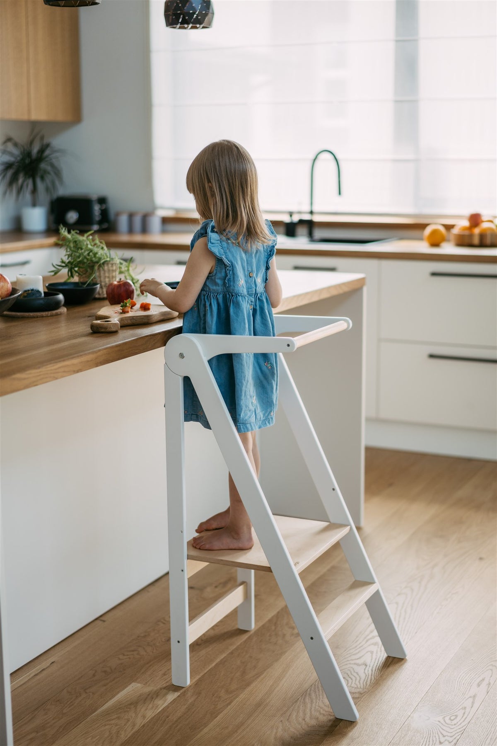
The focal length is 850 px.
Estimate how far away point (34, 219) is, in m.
4.676
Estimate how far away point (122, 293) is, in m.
2.162
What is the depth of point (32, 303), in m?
2.029
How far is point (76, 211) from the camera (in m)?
4.645
